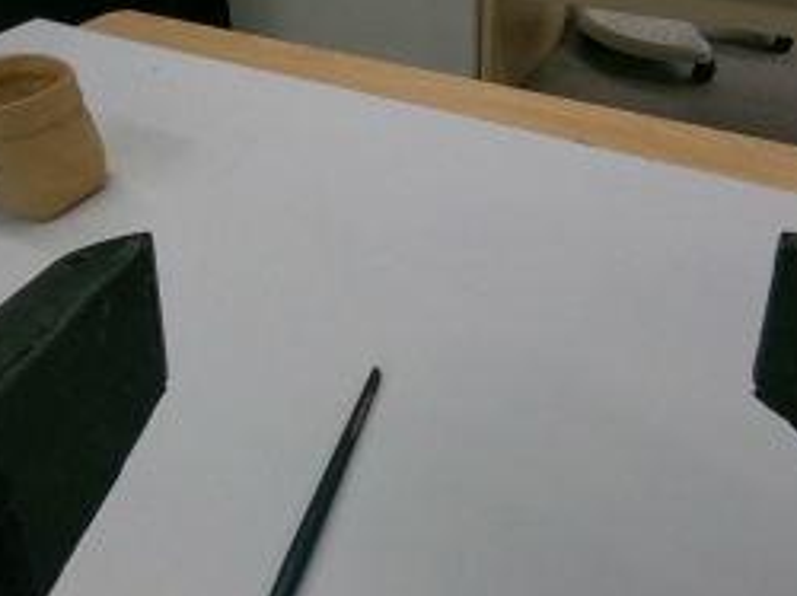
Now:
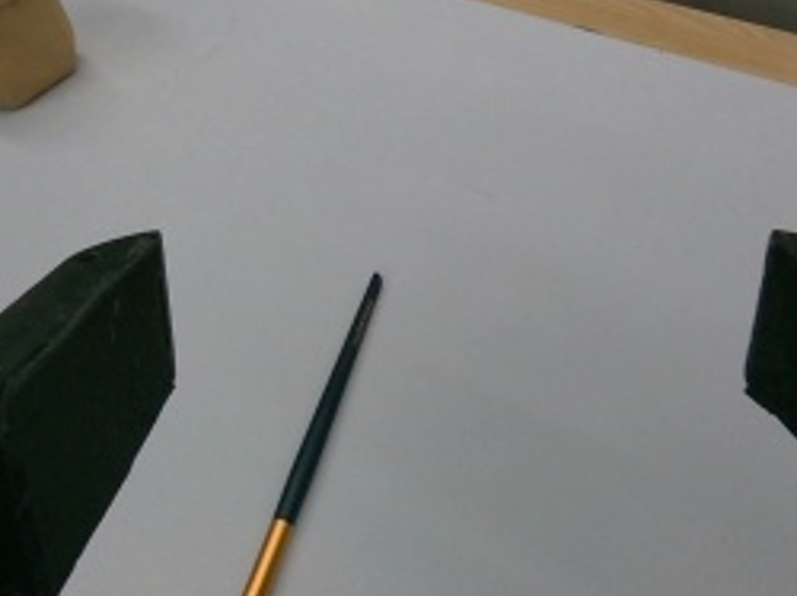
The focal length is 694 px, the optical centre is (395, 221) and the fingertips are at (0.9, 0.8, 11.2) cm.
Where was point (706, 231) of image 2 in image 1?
[699, 323]
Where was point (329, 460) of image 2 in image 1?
[324, 549]
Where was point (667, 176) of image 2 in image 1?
[660, 274]
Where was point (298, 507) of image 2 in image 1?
[290, 595]
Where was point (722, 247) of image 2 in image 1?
[716, 338]
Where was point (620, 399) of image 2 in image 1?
[615, 485]
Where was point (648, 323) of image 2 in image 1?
[643, 411]
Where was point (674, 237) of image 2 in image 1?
[668, 330]
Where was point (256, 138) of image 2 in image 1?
[266, 244]
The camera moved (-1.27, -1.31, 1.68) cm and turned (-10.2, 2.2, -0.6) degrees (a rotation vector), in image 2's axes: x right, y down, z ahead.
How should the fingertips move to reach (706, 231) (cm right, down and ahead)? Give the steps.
Match in image 1: (699, 323)
Lens distortion: small
Without the rotation = (699, 323) rotated by (10.2, -2.2, 0.6) degrees = (664, 201)
Parallax in x = 664 - 706 = -42 px
Pixels from centre = 664 - 395 = 269 px
Depth = (focal length * move right - pixels from centre * move ahead) / parallax = (694 * (-1.27) - 269 * 1.68) / (-42) = (-881.38 - 451.92) / (-42) = -1333.3 / (-42) = 31.7 cm
Right of the camera = (x - centre x) * depth / focal length = (706 - 395) * 31.7 / 694 = 14.2 cm
Down from the camera = (y - centre y) * depth / focal length = (231 - 221) * 31.7 / 694 = 0.5 cm
Offset = (right, down, depth) - fingertips = (14.2, 0.5, 31.7) - (0.9, 0.8, 11.2) = (13.3, -0.3, 20.5) cm
Is that point where the fingertips would close? no
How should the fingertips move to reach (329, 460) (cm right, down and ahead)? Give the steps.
Match in image 1: (324, 549)
Lens distortion: small
Without the rotation = (324, 549) rotated by (10.2, -2.2, 0.6) degrees = (300, 408)
Parallax in y = 408 - 460 = -52 px
Pixels from centre = 408 - 221 = 187 px
Depth = (focal length * move down - pixels from centre * move ahead) / parallax = (694 * (-1.31) - 187 * 1.68) / (-52) = (-909.14 - 314.16) / (-52) = -1223.3 / (-52) = 23.5 cm
Right of the camera = (x - centre x) * depth / focal length = (329 - 395) * 23.5 / 694 = -2.2 cm
Down from the camera = (y - centre y) * depth / focal length = (460 - 221) * 23.5 / 694 = 8.1 cm
Offset = (right, down, depth) - fingertips = (-2.2, 8.1, 23.5) - (0.9, 0.8, 11.2) = (-3.1, 7.3, 12.3) cm
Is that point where the fingertips would close? no
